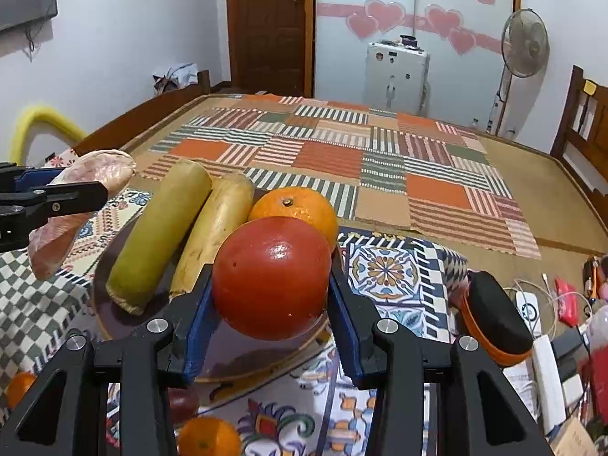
Question: Dragging the bananas located at (x=211, y=230) to the left in the image: toward the centre or away from the centre?
Answer: away from the centre

Question: If you stood opposite the camera facing the lens, which side is the dark fruit located at (x=181, y=402) on, right or left?
Answer: right

Question: If a hook dragged the bananas located at (x=211, y=230) horizontally until it reached the nearer side edge of the picture, would it move right or left?
Answer: left

Question: Does `assert z(the sweet potato located at (x=95, y=176)) >= z(the red tomato located at (x=271, y=276))` pass, with z the distance along the camera's optical axis?
Answer: yes

Question: To retreat from the dark fruit located at (x=181, y=402), should a gripper at the image's centre head right or left in the picture?
Answer: right

Question: With y pointing up, when moving the mouse from the dark fruit located at (x=181, y=402) to the sweet potato located at (x=95, y=176), is the vertical offset positive or negative?
Answer: positive

